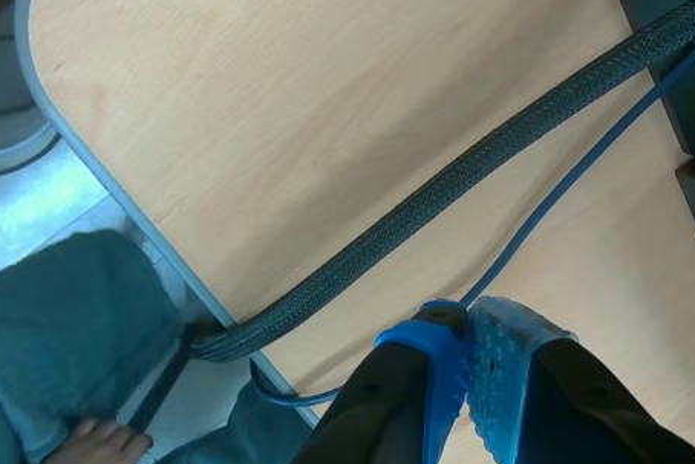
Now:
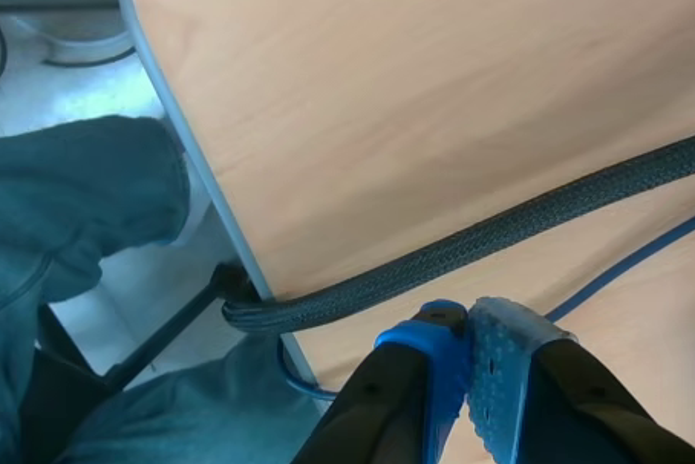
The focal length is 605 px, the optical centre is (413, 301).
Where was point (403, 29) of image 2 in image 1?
[289, 53]
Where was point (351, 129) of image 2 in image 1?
[266, 151]
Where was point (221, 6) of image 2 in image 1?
[122, 70]
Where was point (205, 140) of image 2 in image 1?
[137, 193]
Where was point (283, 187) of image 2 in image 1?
[219, 218]
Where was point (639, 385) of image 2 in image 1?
[584, 318]
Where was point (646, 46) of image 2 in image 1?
[503, 18]
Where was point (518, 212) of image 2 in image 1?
[430, 186]
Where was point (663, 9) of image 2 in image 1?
out of view
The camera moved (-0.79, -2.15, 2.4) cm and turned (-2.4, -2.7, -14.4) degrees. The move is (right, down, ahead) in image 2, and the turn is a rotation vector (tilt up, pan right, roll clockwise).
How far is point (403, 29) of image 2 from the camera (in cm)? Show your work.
Same point in image 1: (289, 53)
Lens distortion: small
Without the rotation = (289, 53) rotated by (2.4, 2.7, 14.4) degrees = (385, 5)
Disparity in y = 5 − 29 = -24 px
Pixels from centre = 5 − 301 = -296 px
Depth = (focal length × move down − pixels from centre × move ahead) ÷ disparity = (605 × (-2.15) − (-296) × 2.4) ÷ (-24) = (-1300.75 − (-710.4)) ÷ (-24) = -590.35 ÷ (-24) = 24.6 cm
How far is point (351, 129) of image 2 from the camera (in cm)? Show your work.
Same point in image 1: (266, 151)
Lens distortion: small
Without the rotation = (266, 151) rotated by (2.4, 2.7, 14.4) degrees = (339, 97)
Disparity in y = 97 − 129 = -32 px
Pixels from centre = 97 − 301 = -204 px
Depth = (focal length × move down − pixels from centre × move ahead) ÷ disparity = (605 × (-2.15) − (-204) × 2.4) ÷ (-32) = (-1300.75 − (-489.6)) ÷ (-32) = -811.15 ÷ (-32) = 25.3 cm
